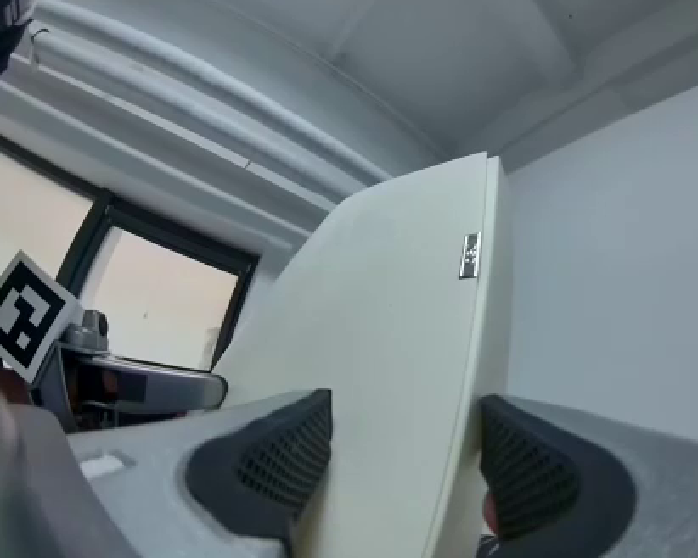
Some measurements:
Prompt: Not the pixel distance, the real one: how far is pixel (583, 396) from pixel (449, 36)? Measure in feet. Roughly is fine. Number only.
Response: 8

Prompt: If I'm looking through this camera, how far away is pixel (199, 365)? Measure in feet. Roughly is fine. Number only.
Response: 4

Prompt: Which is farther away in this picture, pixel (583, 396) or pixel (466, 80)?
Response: pixel (466, 80)

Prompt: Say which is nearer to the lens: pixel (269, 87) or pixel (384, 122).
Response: pixel (269, 87)

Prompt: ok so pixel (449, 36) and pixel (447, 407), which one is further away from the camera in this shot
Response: pixel (449, 36)

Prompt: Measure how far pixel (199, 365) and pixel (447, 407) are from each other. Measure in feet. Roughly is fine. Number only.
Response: 5

